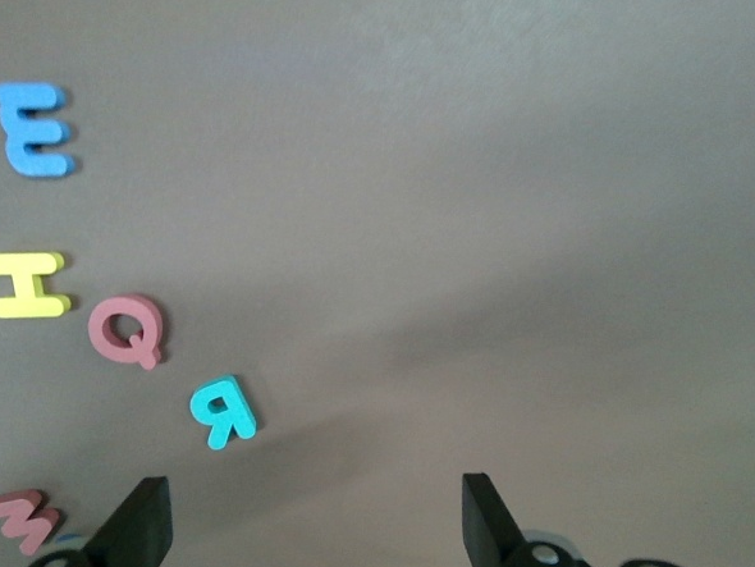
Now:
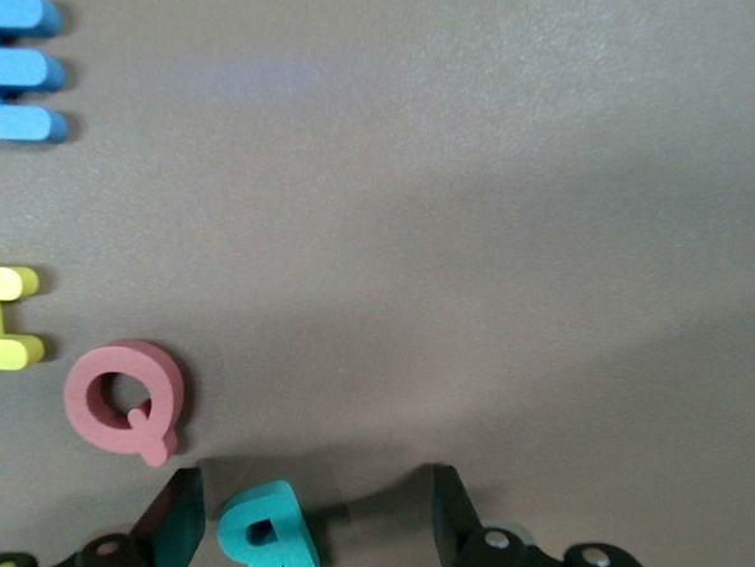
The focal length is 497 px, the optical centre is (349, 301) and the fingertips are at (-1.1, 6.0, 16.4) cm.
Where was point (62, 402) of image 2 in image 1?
[86, 334]
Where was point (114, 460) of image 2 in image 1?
[122, 368]
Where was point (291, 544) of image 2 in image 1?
[236, 411]
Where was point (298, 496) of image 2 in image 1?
[239, 382]
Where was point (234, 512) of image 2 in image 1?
[200, 393]
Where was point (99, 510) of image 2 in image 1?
[113, 402]
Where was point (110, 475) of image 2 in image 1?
[120, 379]
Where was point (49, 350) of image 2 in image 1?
[75, 302]
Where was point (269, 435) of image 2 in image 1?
[219, 347]
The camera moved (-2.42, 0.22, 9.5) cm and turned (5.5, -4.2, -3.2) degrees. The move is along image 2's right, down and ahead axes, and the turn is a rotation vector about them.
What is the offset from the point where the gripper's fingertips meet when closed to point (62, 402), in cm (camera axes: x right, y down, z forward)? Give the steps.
Same point in image 1: (86, 334)
Lens distortion: small
Corrected for the turn = (86, 334) rotated by (-5.5, 4.2, 3.2) degrees = (126, 367)
Shift in x = 126 - 62 = 64 px
Pixels from centre = 126 - 349 = -223 px
Depth = (focal length * move right - pixels from centre * move ahead) / shift = (497 * (-2.42) - (-223) * 9.5) / 64 = (-1202.74 - (-2118.5)) / 64 = 915.76 / 64 = 14.3 cm
Right of the camera = (x - centre x) * depth / focal length = (62 - 349) * 14.3 / 497 = -8.3 cm
Down from the camera = (y - centre y) * depth / focal length = (402 - 301) * 14.3 / 497 = 2.9 cm
From the fingertips = (right, down, depth) - fingertips = (-8.3, 2.9, 14.3) - (-1.1, 6.0, 16.4) = (-7.2, -3.1, -2.1) cm
Between the fingers? no
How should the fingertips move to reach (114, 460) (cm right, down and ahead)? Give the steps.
Same point in image 1: (122, 368)
Lens distortion: small
Corrected for the turn = (122, 368) rotated by (-5.5, 4.2, 3.2) degrees = (157, 403)
Shift in y = 403 - 460 = -57 px
Pixels from centre = 403 - 301 = 102 px
Depth = (focal length * move down - pixels from centre * move ahead) / shift = (497 * 0.22 - 102 * 9.5) / (-57) = (109.34 - 969) / (-57) = -859.66 / (-57) = 15.1 cm
Right of the camera = (x - centre x) * depth / focal length = (114 - 349) * 15.1 / 497 = -7.1 cm
Down from the camera = (y - centre y) * depth / focal length = (460 - 301) * 15.1 / 497 = 4.8 cm
From the fingertips = (right, down, depth) - fingertips = (-7.1, 4.8, 15.1) - (-1.1, 6.0, 16.4) = (-6.0, -1.2, -1.3) cm
Between the fingers? no
